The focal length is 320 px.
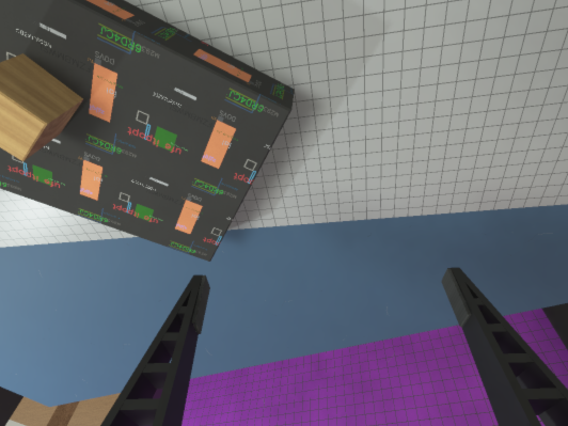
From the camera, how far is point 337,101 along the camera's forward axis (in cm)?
15.5

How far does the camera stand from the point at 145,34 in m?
0.12

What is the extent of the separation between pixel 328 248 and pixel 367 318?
0.09 metres

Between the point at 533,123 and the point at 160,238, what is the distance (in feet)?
0.68

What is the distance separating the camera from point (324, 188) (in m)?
0.19

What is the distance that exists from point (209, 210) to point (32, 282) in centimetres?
20.3

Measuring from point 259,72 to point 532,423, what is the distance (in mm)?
152

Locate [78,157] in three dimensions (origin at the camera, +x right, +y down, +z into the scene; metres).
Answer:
(-0.098, -0.027, 0.157)

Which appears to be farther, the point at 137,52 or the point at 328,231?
the point at 328,231

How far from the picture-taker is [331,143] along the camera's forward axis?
171mm

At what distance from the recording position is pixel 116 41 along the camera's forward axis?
4.75 inches

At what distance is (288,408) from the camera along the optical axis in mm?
523

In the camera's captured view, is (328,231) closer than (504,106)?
No

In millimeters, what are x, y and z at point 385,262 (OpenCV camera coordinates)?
(73, 35, 229)

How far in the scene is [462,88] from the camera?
0.479ft

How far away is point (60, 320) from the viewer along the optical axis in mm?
314
